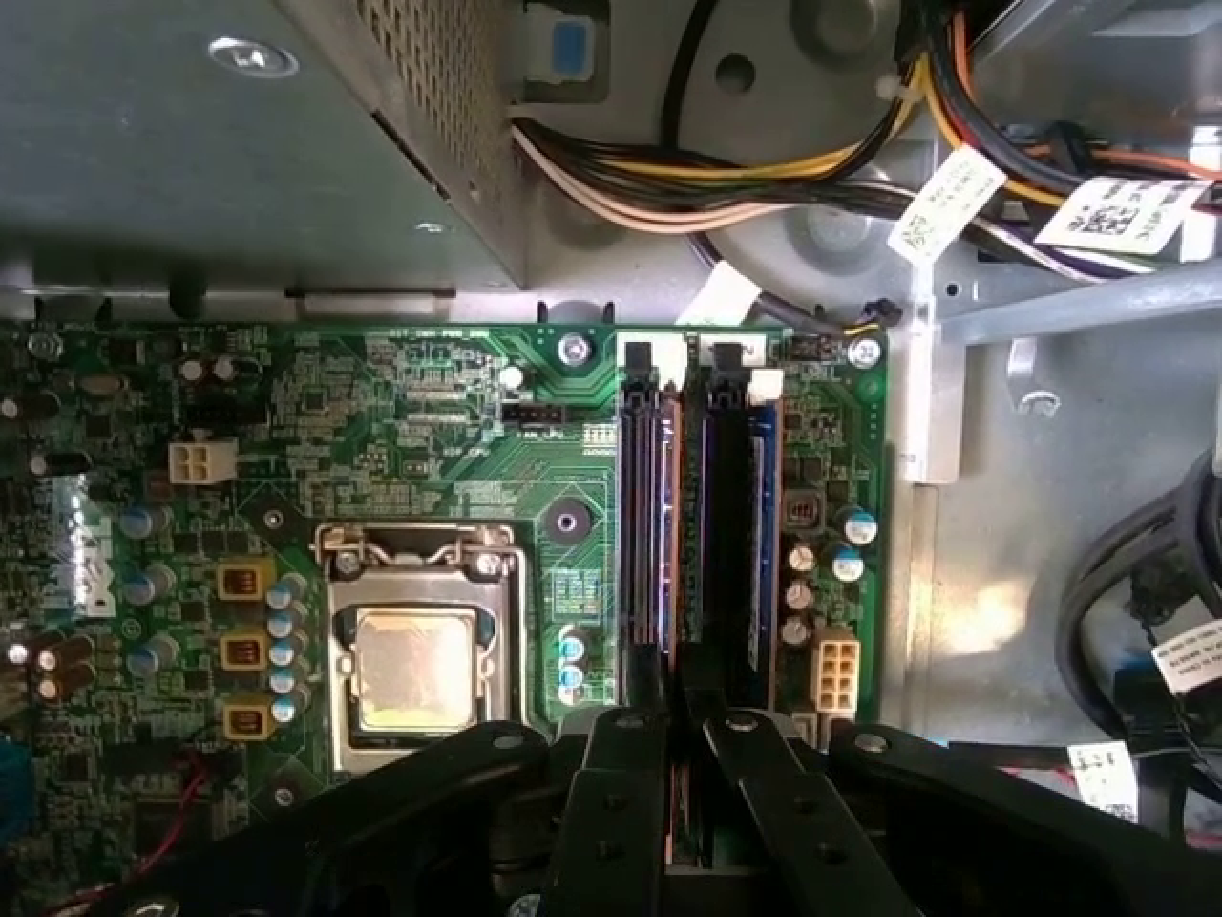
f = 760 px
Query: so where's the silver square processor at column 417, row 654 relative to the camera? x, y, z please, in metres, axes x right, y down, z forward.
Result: (-0.050, 0.048, 0.191)
